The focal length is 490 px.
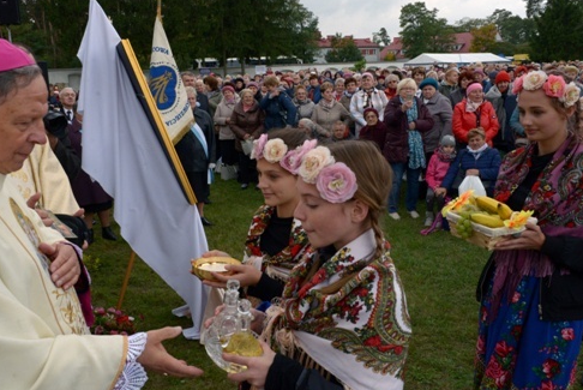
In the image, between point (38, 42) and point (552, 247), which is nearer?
point (552, 247)

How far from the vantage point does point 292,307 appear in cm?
198

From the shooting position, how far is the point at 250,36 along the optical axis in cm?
4273

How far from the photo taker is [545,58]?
43491 mm

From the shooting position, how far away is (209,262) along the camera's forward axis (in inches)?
117

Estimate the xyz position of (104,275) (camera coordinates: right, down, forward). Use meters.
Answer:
(-2.51, 1.08, 6.53)

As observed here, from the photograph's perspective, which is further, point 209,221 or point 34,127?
point 209,221

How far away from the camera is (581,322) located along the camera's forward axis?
277cm

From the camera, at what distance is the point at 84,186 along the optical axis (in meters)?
7.19

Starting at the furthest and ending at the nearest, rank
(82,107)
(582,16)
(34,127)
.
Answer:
(582,16) → (82,107) → (34,127)

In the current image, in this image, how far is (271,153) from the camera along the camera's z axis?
9.06 ft

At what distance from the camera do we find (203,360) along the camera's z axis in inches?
181

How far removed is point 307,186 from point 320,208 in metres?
0.10

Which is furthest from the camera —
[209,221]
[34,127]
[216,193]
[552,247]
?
[216,193]

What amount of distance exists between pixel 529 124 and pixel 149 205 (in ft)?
10.6

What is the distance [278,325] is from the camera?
6.92 ft

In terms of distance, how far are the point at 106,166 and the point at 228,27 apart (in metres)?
40.5

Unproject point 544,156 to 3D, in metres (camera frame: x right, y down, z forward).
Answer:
(1.48, -0.23, 2.95)

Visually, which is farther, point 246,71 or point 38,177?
point 246,71

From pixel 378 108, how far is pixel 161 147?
6423 millimetres

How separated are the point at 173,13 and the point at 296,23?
127 feet

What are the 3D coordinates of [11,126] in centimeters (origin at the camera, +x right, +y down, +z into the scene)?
(-95, -23, 162)

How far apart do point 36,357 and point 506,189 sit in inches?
107
